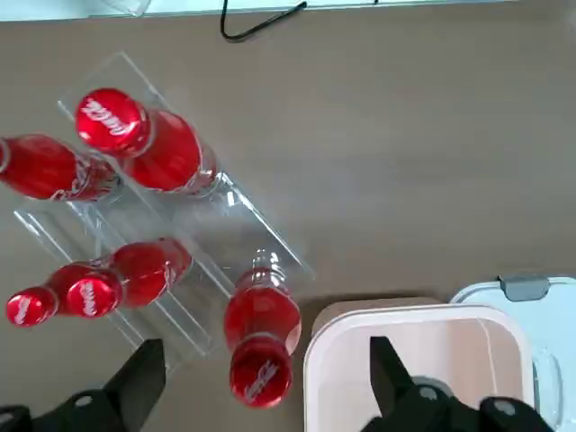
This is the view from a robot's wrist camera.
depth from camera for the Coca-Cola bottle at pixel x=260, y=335 Roughly 17.2 cm from the viewpoint.
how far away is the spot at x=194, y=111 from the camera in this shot Roughly 47.0 cm from the viewpoint.
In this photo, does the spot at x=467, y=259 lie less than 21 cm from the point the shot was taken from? no
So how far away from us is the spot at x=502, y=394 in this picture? The camera is 38.9 cm from the spot at x=502, y=394.
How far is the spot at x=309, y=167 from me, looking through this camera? Maybe 48.0 cm.
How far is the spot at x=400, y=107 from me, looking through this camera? Looks like 48.4 cm.
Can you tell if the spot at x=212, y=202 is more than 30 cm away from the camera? yes
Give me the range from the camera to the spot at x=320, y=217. The depth is 48.3 cm.
